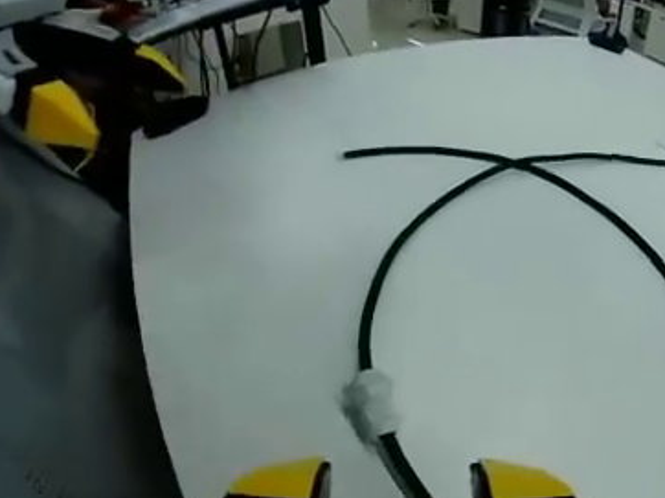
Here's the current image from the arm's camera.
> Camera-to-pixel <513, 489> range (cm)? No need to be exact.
7
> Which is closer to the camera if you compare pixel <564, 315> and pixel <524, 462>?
pixel <524, 462>
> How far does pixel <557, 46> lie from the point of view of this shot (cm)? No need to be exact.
67
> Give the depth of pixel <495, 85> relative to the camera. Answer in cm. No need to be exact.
47
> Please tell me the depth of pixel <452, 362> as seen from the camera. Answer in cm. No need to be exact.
19
